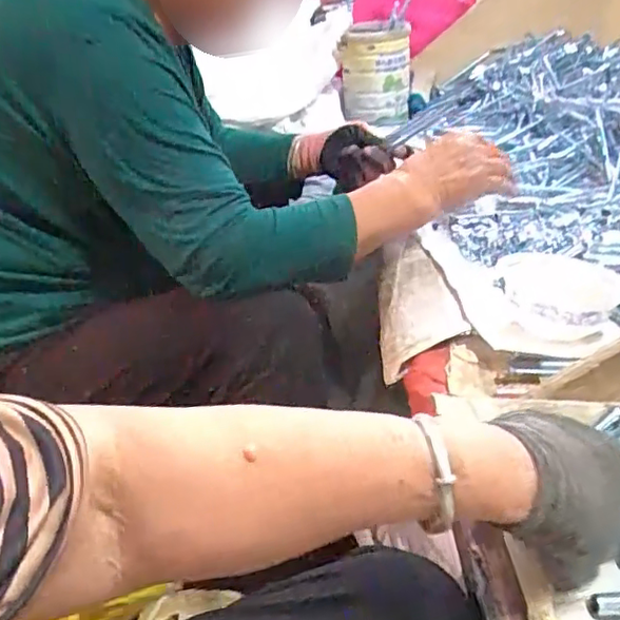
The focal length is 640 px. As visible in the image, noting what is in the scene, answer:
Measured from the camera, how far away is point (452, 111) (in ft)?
3.788

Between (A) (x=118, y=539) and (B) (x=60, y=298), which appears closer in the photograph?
(A) (x=118, y=539)

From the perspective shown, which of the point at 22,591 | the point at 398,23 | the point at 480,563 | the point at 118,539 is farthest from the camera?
the point at 398,23

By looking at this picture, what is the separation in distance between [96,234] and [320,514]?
43.6cm

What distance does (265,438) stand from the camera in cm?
32.0

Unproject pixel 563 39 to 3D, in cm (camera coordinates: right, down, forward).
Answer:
(46.8, -49.9, 118.1)

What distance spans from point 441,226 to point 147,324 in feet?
1.229

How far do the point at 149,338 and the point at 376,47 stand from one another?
2.226 ft

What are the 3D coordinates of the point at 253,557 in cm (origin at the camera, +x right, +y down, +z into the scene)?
(-2.9, 12.5, 32.4)

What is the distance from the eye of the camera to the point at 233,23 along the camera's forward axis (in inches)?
31.84

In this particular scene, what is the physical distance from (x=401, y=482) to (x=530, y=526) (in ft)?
0.242

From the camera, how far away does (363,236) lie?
0.676 m

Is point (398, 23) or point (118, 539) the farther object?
point (398, 23)

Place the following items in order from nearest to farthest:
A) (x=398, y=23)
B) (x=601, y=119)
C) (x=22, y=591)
1. (x=22, y=591)
2. (x=601, y=119)
3. (x=398, y=23)

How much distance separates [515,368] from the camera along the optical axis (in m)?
0.539

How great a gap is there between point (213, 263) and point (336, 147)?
319 mm

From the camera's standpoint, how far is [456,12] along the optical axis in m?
1.199

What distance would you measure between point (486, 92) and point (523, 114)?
0.138 meters

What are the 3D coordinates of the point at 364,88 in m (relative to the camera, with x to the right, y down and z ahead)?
(0.099, -0.406, 1.171)

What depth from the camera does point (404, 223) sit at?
27.56 inches

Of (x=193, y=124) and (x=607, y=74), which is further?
(x=607, y=74)

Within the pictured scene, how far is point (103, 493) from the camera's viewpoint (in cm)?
29.1

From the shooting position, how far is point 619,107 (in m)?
0.931
